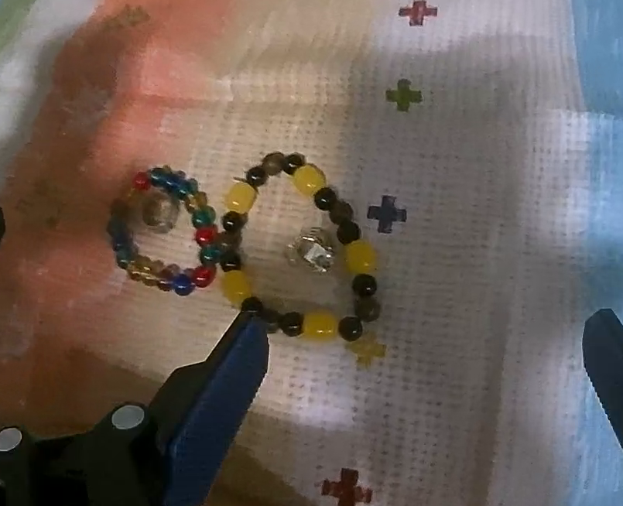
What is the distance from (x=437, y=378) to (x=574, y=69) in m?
0.159

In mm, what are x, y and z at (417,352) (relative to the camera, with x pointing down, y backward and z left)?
(39, -178, -39)

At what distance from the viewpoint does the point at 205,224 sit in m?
0.218

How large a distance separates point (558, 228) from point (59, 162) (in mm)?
265

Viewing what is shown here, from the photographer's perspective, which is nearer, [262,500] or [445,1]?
[262,500]

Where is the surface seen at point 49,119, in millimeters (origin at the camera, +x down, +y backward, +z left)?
(-76, -263, 173)

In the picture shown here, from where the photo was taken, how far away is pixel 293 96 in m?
0.224

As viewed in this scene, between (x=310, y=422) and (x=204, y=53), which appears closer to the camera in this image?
(x=310, y=422)

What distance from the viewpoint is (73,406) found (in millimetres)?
205

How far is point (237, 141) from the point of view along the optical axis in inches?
8.90

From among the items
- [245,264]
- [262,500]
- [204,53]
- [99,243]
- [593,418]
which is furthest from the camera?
[204,53]

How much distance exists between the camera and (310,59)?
0.746 ft

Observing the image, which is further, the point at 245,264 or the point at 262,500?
the point at 245,264

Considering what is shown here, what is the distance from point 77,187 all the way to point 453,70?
20.8 centimetres

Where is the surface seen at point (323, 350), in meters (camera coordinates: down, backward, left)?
(0.039, -0.188, -0.004)

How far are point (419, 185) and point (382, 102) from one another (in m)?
0.046

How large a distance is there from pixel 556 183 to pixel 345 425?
132 mm

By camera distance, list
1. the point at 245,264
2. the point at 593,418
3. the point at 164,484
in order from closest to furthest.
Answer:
the point at 164,484, the point at 593,418, the point at 245,264

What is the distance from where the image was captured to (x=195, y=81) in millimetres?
244

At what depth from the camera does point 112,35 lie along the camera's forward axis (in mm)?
272

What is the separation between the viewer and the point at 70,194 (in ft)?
0.790

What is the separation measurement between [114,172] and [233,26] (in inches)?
4.13

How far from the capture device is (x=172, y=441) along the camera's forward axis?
8.0 cm
